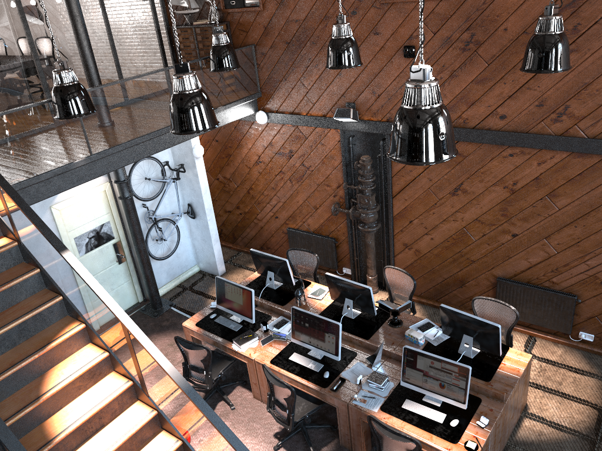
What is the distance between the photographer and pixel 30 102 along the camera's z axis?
738cm

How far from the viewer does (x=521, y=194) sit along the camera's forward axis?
6601 mm

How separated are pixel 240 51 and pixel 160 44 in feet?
6.11

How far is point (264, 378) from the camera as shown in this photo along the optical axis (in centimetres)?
642

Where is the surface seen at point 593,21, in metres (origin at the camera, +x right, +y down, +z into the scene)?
(3.02, -2.11, 5.38)

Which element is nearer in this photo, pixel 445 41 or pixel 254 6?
pixel 445 41

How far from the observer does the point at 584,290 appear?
6647 millimetres

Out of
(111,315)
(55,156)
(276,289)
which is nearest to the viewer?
(111,315)

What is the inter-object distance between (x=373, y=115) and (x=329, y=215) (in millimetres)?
1986

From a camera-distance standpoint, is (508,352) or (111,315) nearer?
(111,315)

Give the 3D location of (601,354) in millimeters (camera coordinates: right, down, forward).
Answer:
(3921, 1686, 6812)

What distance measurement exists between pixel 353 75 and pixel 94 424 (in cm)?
537

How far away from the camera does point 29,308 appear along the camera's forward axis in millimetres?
4680

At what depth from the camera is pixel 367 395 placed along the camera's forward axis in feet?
18.5

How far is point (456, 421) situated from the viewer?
516 cm

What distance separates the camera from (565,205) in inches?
249

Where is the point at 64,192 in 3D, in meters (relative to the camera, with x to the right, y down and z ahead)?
(-3.47, -0.48, 7.65)

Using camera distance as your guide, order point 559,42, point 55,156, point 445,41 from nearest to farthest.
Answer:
point 559,42 → point 55,156 → point 445,41

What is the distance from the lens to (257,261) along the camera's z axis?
7.74m

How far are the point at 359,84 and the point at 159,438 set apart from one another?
5135 mm

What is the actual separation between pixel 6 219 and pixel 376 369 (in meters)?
4.16

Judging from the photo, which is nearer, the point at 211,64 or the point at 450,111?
the point at 450,111

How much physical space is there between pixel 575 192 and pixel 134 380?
531 centimetres
